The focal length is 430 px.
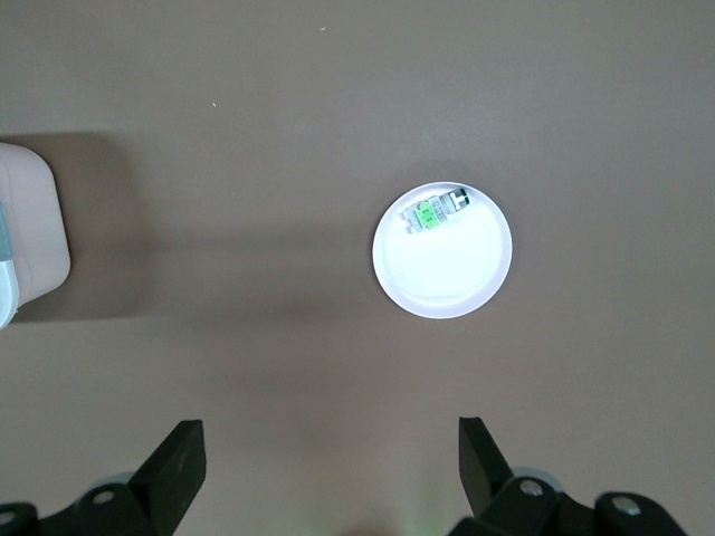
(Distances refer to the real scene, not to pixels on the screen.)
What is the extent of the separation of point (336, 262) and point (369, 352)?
139mm

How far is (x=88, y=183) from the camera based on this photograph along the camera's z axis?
58.3 centimetres

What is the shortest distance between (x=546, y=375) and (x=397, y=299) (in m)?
0.25

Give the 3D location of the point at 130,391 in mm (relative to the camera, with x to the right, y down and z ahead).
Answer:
(-346, 184, 647)

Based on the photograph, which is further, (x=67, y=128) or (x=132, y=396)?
(x=132, y=396)

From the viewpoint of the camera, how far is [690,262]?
0.59 metres

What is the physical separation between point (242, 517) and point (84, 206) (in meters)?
0.53

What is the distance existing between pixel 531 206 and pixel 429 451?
39.1cm

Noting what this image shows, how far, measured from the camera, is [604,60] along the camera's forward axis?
1.757 feet

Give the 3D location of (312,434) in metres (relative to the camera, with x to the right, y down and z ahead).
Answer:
(-0.072, 0.251, 0.655)

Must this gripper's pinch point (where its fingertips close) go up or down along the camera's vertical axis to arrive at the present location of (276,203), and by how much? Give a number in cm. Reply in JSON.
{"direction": "up", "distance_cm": 14.9}

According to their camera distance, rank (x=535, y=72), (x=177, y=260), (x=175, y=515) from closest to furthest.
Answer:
1. (x=175, y=515)
2. (x=535, y=72)
3. (x=177, y=260)

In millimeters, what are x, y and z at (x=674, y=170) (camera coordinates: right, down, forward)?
(412, -131, 561)

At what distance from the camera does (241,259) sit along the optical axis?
601 mm

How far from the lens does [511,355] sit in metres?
0.62

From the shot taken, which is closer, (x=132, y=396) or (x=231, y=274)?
(x=231, y=274)

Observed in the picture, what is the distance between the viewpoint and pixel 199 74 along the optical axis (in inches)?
21.69

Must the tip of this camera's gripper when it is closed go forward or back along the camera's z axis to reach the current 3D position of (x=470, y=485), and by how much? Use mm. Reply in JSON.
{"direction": "back", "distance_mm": 35}

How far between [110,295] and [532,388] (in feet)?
2.05

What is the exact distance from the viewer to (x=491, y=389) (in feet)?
2.07

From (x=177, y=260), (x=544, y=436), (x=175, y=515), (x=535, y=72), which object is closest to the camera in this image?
(x=175, y=515)

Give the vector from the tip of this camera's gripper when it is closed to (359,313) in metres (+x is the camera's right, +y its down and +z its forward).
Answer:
(0.010, 0.002, 0.449)

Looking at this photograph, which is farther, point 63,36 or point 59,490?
point 59,490

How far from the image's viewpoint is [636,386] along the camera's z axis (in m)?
0.63

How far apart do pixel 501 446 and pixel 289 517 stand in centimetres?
35.2

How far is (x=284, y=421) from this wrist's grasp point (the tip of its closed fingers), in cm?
52.6

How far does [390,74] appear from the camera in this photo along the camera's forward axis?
545 millimetres
